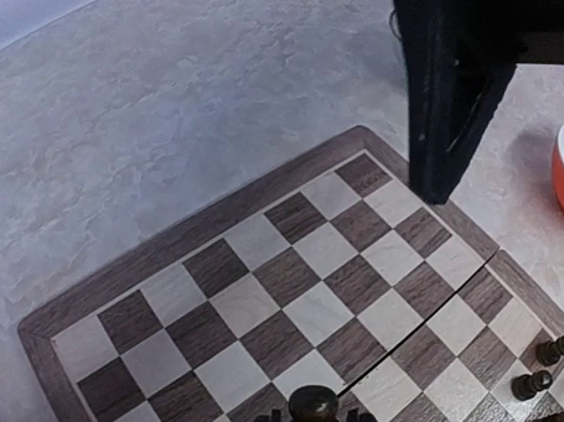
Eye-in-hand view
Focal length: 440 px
1. Camera distance of pixel column 379, row 287?
Around 10.1 inches.
2. Would pixel column 169, row 264 be more than 4.3 inches from the camera in this shot? Write 1 for yes and 0 for no.
1
3. Tell me the distance from the viewpoint to pixel column 440, row 61.
Around 4.4 inches.
4. What depth does the camera see pixel column 363, row 206 at?
Around 11.4 inches.
5. Need depth of pixel column 485, row 420 from the camera.
Around 8.3 inches.
6. What's the depth of pixel column 515, row 405 in this frame?
Around 8.4 inches.
7. Range to pixel column 436, row 198?
Around 4.7 inches.
